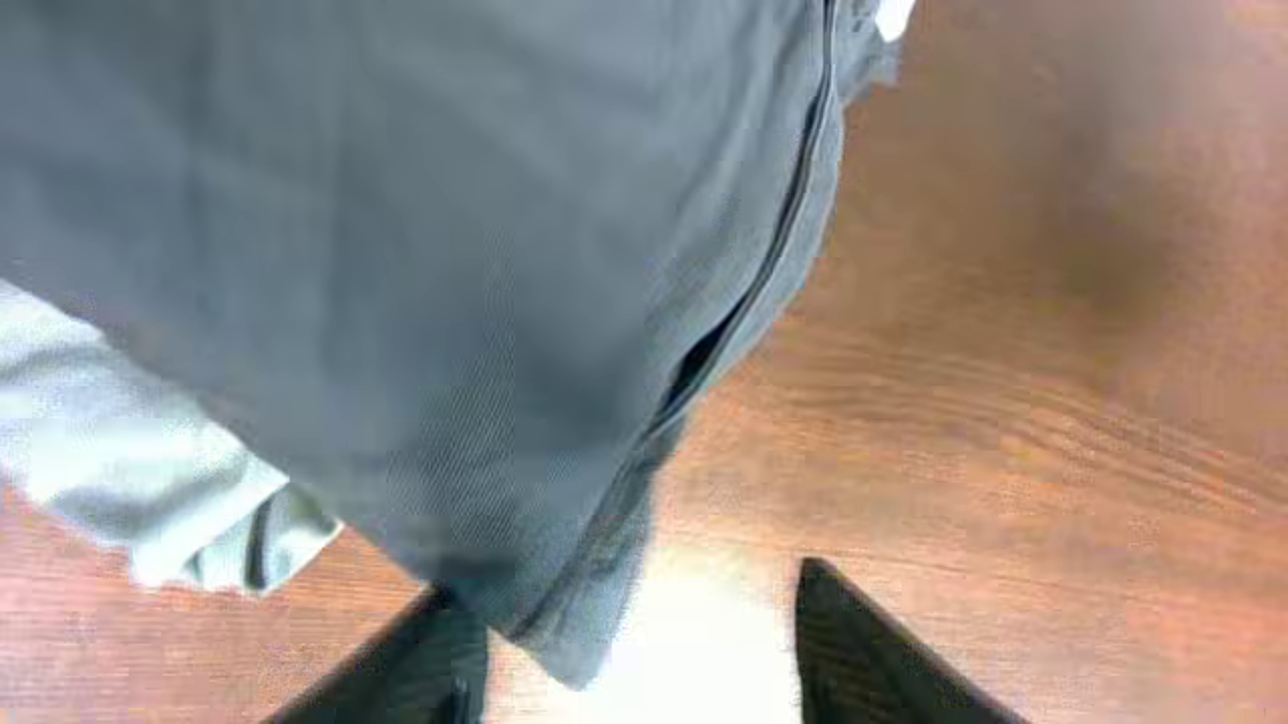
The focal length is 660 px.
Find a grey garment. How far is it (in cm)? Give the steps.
Location: (117, 459)
Edge pixels: (77, 527), (181, 391)
Apparent size = sqrt((181 - 77)^2 + (527 - 391)^2) = 171 px
Actual size ≈ 5.0 cm
Depth = focal length * actual size / apparent size = 660 * 5.0 / 171 = 19.3 cm
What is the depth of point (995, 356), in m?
0.324
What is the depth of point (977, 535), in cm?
32.9
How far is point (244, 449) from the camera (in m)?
0.183
